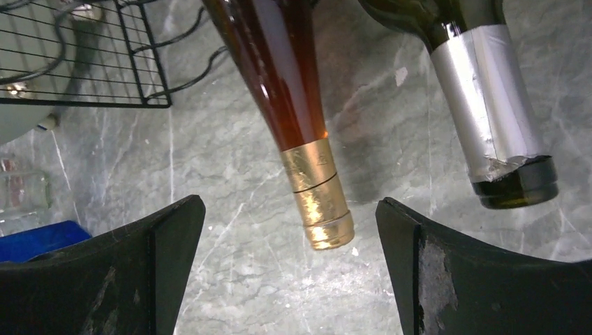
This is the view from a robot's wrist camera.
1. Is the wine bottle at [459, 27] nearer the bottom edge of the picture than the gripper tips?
No.
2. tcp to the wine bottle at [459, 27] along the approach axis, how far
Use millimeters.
Around 34 mm.
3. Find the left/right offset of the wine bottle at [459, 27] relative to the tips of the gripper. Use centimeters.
6.7 cm to the right.
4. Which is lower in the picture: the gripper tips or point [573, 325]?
Point [573, 325].
